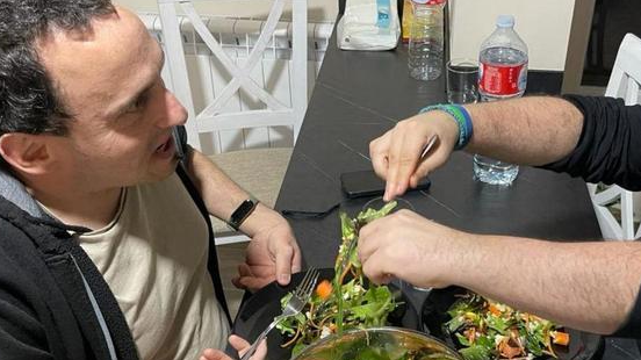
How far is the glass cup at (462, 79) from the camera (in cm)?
192.1
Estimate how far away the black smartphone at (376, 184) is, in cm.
155.4
